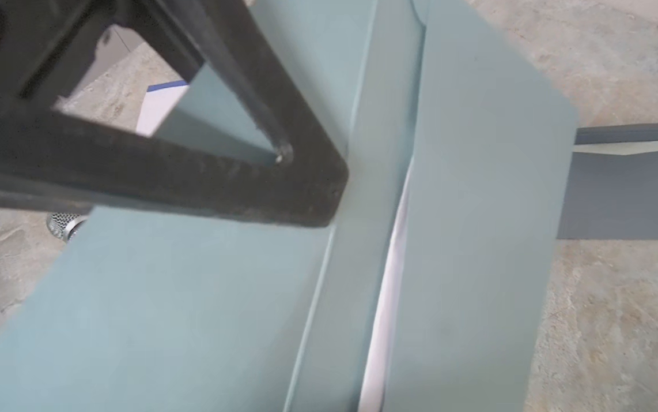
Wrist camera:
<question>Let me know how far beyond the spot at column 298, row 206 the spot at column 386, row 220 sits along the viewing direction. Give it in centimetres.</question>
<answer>2 centimetres</answer>
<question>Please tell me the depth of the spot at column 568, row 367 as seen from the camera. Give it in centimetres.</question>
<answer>31 centimetres</answer>
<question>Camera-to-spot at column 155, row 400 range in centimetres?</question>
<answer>7 centimetres</answer>
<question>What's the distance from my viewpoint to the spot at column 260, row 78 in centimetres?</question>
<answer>8 centimetres</answer>
